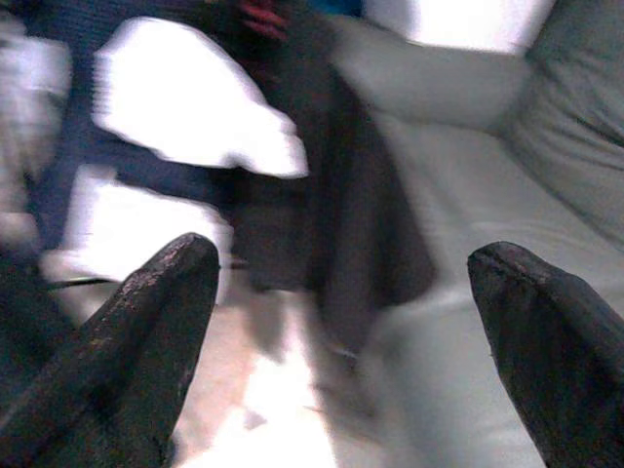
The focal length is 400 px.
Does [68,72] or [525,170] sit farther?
[525,170]

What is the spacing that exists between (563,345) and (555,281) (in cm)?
1.2

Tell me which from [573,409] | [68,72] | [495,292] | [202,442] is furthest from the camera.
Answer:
[202,442]

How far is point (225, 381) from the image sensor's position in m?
0.89

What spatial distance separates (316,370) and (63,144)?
0.76 m

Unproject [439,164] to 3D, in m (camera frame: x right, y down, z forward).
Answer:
(0.283, -0.147, 0.878)

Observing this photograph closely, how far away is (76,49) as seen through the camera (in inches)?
12.43

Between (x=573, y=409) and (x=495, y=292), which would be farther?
(x=495, y=292)

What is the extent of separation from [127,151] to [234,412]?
68.6cm

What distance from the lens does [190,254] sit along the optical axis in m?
0.09

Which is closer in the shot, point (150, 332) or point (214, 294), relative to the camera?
point (150, 332)

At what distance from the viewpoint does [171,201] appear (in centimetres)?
36.7

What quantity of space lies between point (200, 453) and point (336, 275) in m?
0.59

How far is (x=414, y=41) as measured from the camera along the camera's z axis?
957 millimetres

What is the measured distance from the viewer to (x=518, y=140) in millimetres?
989

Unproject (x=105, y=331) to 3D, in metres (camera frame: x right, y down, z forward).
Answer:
(-0.032, 0.016, 0.061)

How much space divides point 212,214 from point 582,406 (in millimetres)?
390

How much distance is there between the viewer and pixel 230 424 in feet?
2.72

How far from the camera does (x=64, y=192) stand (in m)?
0.32

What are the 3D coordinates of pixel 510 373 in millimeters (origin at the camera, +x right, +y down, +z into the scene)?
(42, 30, 83)

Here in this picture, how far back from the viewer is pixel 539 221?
825 millimetres

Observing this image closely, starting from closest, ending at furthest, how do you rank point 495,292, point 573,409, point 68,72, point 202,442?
point 573,409, point 495,292, point 68,72, point 202,442

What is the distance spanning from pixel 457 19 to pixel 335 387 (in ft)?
3.01
